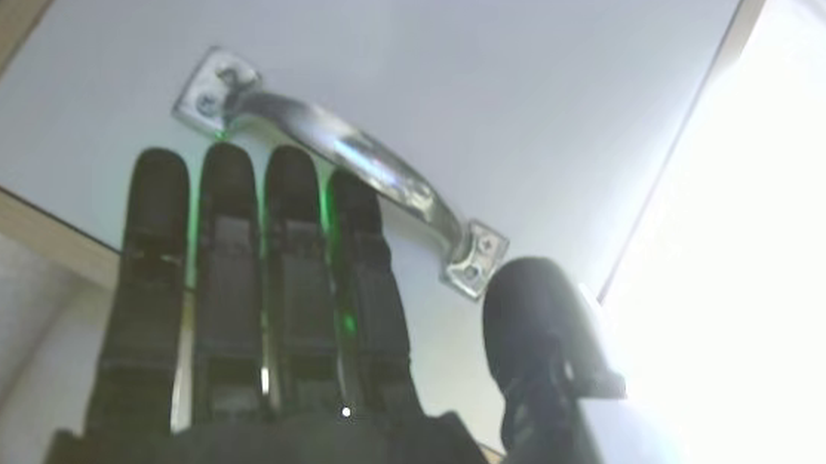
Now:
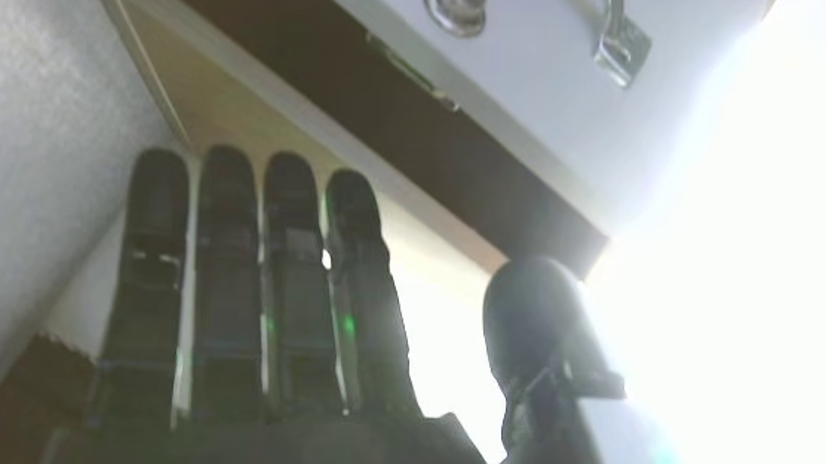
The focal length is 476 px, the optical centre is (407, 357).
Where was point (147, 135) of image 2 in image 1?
[51, 276]
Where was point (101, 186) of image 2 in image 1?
[6, 340]
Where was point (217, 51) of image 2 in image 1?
[67, 244]
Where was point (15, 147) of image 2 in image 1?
out of view
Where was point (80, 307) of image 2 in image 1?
[10, 456]
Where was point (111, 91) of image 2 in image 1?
out of view
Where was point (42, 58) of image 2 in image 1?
out of view
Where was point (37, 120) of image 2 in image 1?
out of view
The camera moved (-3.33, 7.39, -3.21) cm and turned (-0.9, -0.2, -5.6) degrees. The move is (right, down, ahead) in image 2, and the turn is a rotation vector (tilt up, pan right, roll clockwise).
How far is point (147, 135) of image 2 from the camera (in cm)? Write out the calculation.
In image 1: (51, 276)
Lens distortion: too large to triangulate
Depth ≈ 30.5 cm
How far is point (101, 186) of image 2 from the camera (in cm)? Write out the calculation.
In image 1: (6, 340)
Lens distortion: too large to triangulate
Depth ≈ 29.8 cm
